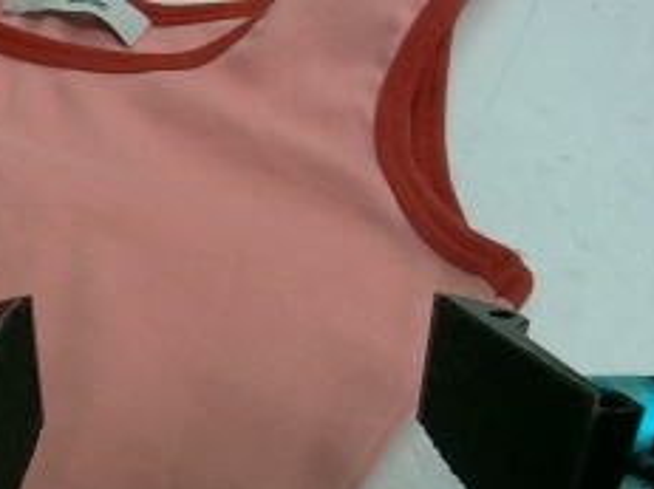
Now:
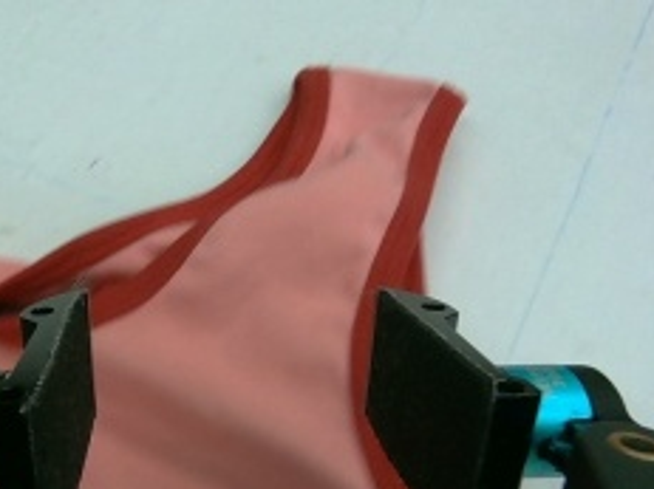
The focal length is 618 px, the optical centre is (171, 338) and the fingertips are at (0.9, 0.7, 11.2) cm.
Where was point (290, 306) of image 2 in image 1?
[328, 70]
